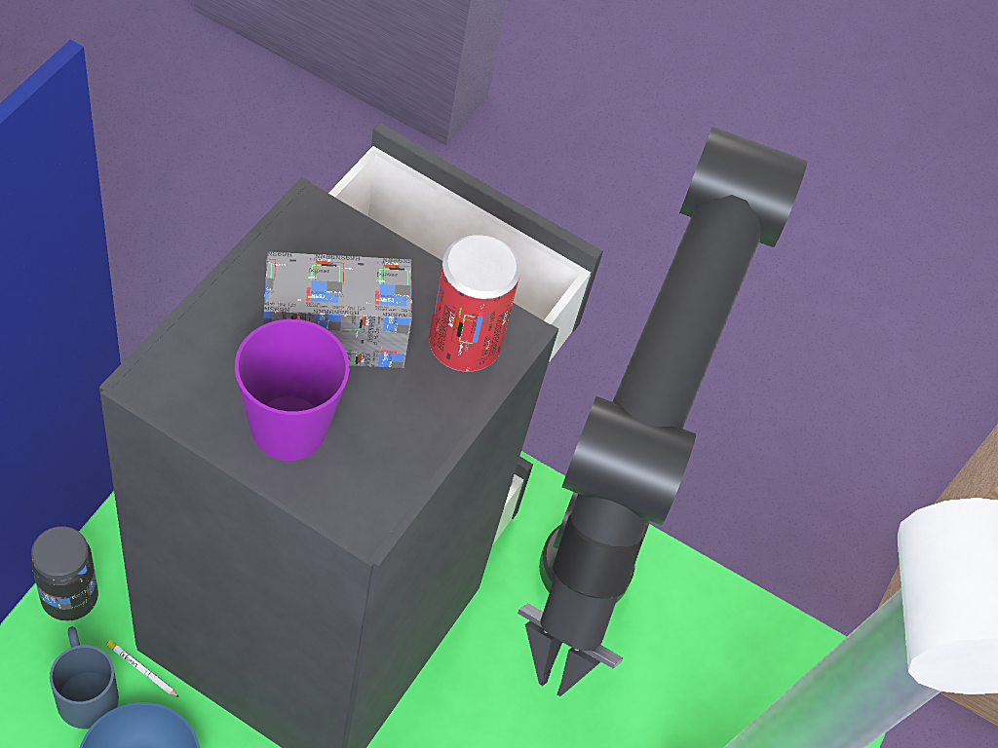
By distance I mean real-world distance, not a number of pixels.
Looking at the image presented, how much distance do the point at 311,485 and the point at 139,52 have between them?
2281 millimetres

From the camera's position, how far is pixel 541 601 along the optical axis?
190.9 cm

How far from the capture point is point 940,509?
1.19 meters

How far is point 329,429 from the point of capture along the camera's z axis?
4.405 feet

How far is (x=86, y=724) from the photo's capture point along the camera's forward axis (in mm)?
1734

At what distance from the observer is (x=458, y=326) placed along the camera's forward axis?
1.33 meters

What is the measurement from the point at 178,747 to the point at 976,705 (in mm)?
1599

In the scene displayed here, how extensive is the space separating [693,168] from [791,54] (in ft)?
1.50

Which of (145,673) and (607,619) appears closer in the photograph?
(607,619)

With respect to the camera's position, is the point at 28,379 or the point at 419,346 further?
the point at 28,379

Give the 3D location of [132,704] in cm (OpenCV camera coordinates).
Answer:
(-40.6, 36.6, 172.6)

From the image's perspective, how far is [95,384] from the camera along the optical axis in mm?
2427

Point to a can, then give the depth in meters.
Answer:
(473, 302), 1.300 meters

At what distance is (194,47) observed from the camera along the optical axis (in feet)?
11.12

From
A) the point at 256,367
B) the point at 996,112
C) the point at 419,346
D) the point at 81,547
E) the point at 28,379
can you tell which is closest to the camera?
the point at 256,367

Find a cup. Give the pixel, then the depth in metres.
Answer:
[290, 382], 1.335 metres

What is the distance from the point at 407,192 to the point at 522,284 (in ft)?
0.49

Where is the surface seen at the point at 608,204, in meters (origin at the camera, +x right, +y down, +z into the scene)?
(0.233, -0.362, 3.316)

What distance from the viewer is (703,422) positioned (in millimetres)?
3051
